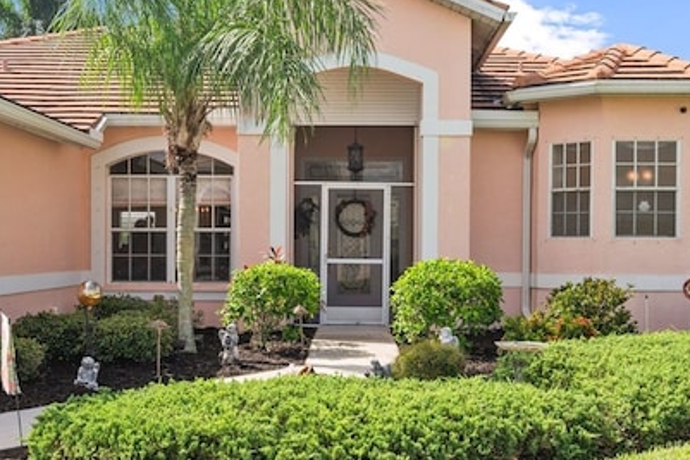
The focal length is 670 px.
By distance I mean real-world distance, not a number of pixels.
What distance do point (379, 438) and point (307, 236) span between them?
28.8 feet

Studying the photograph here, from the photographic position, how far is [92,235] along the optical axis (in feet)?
42.2

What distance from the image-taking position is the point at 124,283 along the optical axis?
1281cm

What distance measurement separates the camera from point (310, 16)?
887cm

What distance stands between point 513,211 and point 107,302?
7.41 metres

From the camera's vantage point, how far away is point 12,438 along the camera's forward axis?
5.92 metres

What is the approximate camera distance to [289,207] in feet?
38.7

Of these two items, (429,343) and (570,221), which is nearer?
(429,343)

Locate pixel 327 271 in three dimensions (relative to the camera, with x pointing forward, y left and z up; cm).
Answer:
(1303, 33, -81)

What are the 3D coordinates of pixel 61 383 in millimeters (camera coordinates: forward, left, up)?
(8151, 3452, -1866)

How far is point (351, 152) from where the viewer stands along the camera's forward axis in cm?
1329

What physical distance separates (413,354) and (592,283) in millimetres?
4021

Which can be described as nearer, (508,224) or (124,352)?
(124,352)

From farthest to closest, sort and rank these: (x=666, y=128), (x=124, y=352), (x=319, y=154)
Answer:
(x=319, y=154), (x=666, y=128), (x=124, y=352)

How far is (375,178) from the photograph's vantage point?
536 inches

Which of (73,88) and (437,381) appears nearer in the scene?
(437,381)

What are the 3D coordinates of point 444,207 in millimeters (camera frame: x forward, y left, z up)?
(11491, -1718, 381)

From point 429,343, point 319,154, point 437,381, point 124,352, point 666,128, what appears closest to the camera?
point 437,381

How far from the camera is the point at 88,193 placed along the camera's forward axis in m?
12.8

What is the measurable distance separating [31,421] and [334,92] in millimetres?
7885

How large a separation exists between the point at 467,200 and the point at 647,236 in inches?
125

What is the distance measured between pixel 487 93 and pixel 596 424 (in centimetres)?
864

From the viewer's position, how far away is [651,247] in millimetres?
11413
